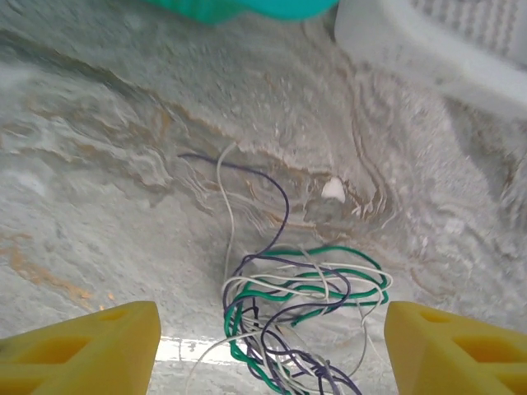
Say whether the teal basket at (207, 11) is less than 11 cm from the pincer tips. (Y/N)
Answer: N
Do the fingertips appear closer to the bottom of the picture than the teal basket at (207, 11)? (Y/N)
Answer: Y
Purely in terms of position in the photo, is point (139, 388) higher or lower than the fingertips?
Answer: lower
